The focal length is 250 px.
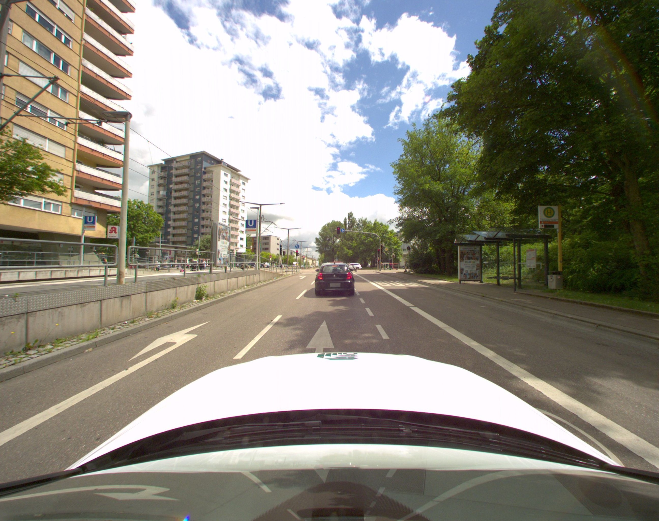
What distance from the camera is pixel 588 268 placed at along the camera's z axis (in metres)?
10.6

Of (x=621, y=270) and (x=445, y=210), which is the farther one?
(x=445, y=210)

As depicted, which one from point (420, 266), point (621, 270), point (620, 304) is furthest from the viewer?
point (420, 266)

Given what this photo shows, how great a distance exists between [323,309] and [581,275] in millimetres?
11852

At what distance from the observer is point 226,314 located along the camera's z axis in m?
7.02

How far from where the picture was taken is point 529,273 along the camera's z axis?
16144mm

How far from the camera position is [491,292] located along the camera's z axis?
9969 mm

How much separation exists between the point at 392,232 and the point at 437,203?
43605mm

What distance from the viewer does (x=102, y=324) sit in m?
5.10

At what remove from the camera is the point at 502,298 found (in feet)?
28.0

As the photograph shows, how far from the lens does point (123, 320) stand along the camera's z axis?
567cm

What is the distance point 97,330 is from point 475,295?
11317 mm

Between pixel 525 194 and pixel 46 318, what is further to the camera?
pixel 525 194

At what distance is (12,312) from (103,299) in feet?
4.82

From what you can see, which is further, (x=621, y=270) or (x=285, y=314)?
(x=621, y=270)

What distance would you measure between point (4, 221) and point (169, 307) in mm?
25985

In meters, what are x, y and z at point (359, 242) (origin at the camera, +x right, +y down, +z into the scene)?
(6.72, -4.17, 64.33)

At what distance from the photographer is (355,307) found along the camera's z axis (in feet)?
25.9

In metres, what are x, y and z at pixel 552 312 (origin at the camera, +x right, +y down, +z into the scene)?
(5.56, 1.33, 6.28)

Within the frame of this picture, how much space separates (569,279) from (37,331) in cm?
1855

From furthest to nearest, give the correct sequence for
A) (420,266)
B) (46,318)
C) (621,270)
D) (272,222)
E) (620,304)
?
(272,222) → (420,266) → (621,270) → (620,304) → (46,318)

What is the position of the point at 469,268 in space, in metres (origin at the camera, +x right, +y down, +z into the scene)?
(8.07, 0.53, 14.71)

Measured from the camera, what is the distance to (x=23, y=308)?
384 centimetres
